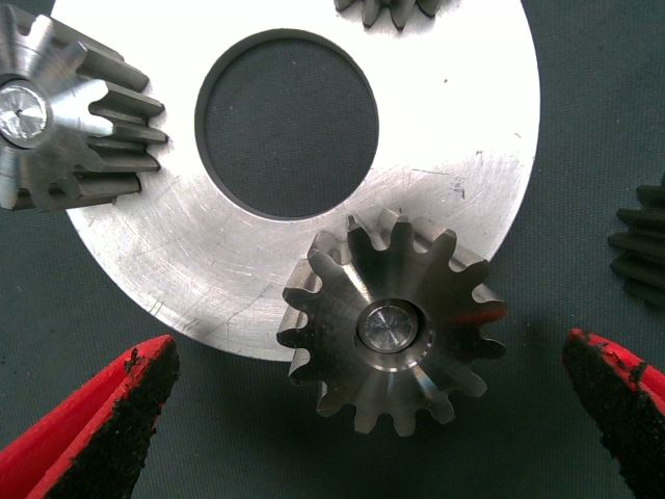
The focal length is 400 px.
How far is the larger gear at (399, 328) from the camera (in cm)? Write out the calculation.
Real size ≈ 4.6 cm
Edge pixels: (292, 277), (470, 363)
Size in the image = √((470 - 292)² + (363 - 277)²) = 198 px
Distance from the camera = focal length × real size / size in the image = 400 × 4.6 / 198 = 9.3 cm
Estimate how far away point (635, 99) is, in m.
0.117
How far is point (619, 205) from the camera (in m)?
0.122
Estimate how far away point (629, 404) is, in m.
0.076
